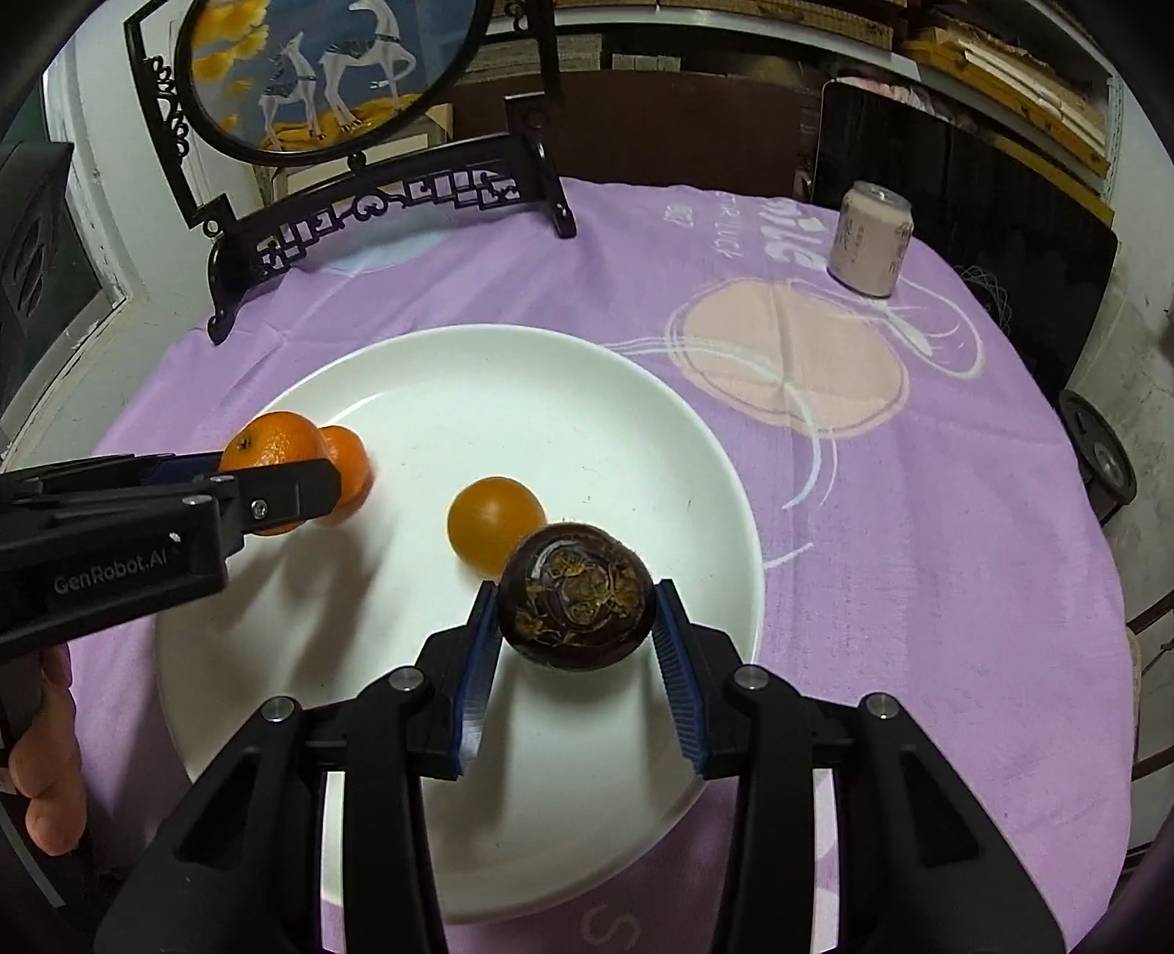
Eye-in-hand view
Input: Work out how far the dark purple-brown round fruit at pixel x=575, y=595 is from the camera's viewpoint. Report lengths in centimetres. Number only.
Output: 10.5
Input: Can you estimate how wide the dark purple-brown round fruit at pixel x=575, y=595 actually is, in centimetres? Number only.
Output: 3.9
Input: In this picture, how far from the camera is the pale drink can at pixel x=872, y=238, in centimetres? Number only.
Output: 26.1
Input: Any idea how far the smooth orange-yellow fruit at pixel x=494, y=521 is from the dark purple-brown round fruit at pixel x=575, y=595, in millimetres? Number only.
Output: 53
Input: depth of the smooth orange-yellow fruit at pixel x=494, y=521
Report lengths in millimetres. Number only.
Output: 149
